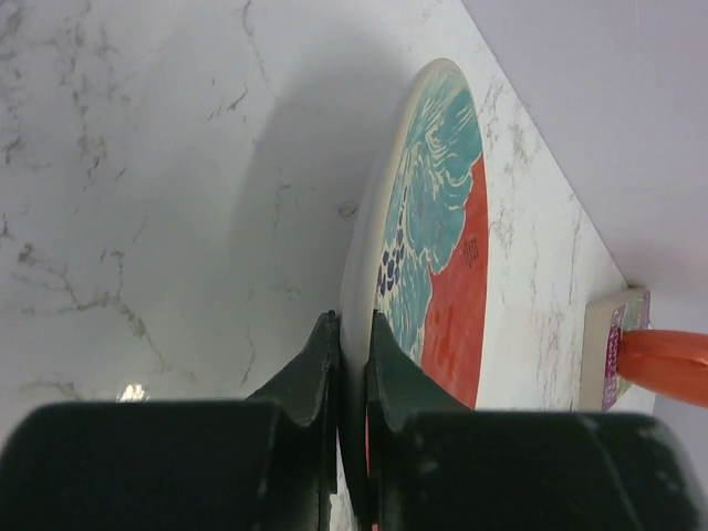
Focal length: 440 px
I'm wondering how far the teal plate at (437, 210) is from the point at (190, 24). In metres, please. 0.14 m
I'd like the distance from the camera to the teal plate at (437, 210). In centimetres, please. 22 cm
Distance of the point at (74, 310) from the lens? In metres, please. 0.13 m
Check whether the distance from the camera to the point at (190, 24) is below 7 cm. No
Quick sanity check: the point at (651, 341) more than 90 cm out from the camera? No
